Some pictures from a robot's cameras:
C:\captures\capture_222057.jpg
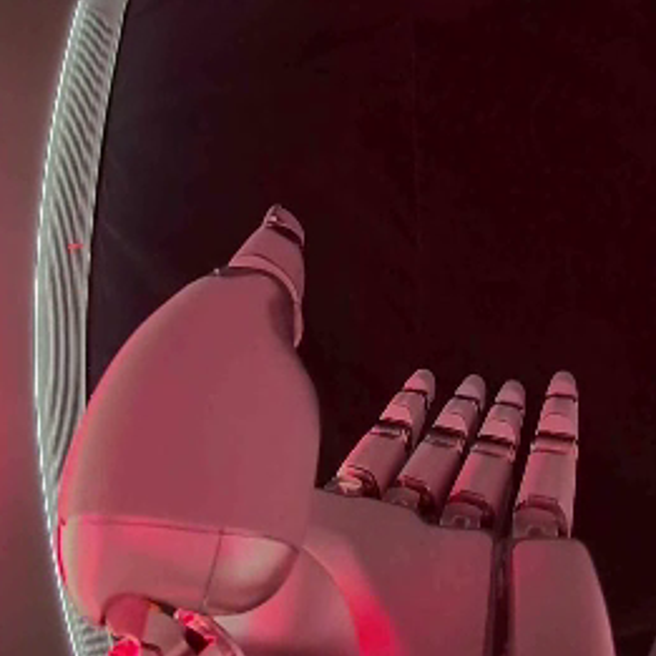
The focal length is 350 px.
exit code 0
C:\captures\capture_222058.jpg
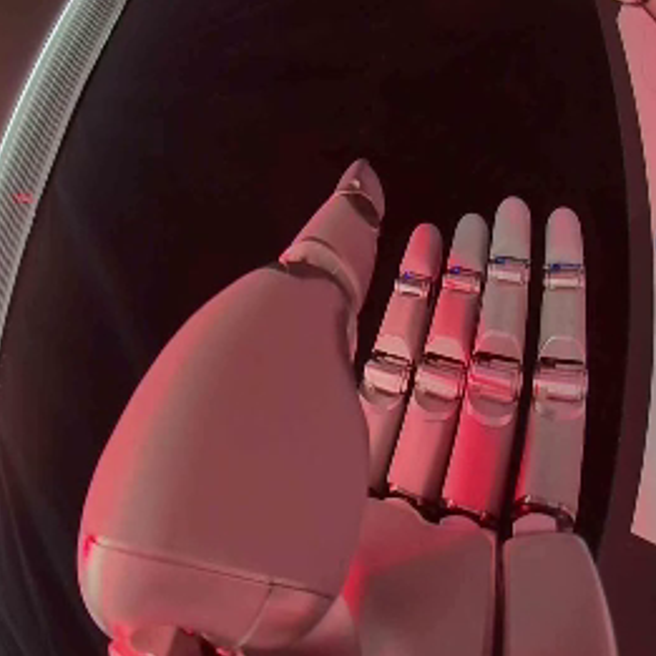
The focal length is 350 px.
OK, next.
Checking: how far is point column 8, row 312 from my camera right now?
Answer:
I'd estimate 37.1 inches.
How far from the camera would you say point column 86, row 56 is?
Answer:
Its depth is about 42.3 inches.
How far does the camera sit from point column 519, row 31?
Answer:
It's roughly 20.6 inches from the lens.
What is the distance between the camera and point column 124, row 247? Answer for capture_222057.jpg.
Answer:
Around 39.1 inches.
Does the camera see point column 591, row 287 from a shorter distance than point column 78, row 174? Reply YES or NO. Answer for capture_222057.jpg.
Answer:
YES
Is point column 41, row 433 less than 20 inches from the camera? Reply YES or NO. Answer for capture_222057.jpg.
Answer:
NO
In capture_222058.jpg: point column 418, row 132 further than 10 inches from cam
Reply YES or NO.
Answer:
YES
